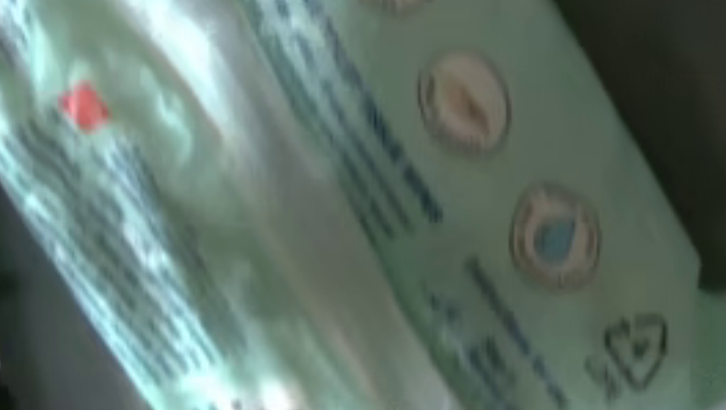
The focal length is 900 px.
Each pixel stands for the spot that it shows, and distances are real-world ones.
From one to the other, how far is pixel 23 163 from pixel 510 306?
0.203ft

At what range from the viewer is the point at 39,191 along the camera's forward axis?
0.373 feet

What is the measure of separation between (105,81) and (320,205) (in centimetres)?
2.9

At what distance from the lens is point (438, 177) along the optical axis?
10.7 centimetres

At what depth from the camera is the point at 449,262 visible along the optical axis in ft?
0.36

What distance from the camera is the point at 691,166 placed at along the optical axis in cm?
12.5

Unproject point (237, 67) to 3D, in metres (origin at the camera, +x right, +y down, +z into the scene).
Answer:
(-0.014, -0.016, 0.103)

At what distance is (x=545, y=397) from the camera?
11.3 centimetres

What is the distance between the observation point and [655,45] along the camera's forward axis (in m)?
0.12

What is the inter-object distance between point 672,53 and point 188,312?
7.3 centimetres

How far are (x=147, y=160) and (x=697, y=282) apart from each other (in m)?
0.08

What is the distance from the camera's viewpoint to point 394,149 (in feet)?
0.35

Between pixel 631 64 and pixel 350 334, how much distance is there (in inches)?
2.09

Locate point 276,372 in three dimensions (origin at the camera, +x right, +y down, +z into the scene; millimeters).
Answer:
(-10, 20, 115)

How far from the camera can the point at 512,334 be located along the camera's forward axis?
0.11 meters

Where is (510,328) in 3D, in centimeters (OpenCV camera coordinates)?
(1.8, 1.5, 11.1)

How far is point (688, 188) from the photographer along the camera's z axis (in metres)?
0.13
